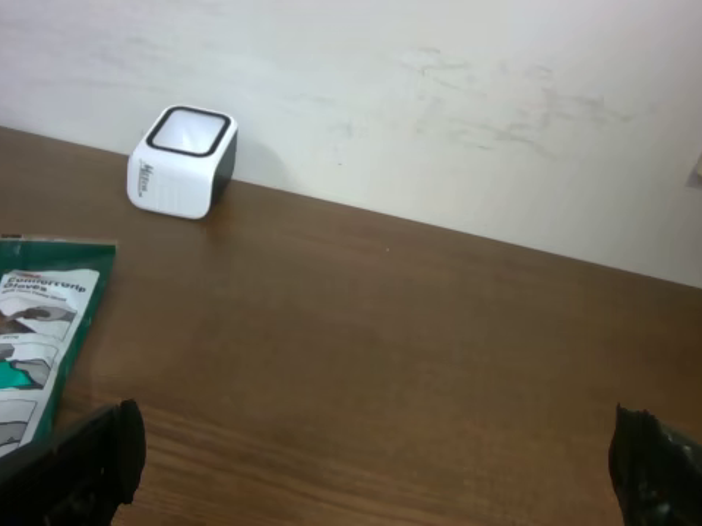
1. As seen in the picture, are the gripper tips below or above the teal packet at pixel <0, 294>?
below
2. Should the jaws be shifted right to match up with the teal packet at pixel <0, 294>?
no
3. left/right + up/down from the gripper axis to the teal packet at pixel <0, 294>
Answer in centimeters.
26.1 to the left and 8.9 down
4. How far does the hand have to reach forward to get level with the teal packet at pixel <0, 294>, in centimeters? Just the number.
22.0
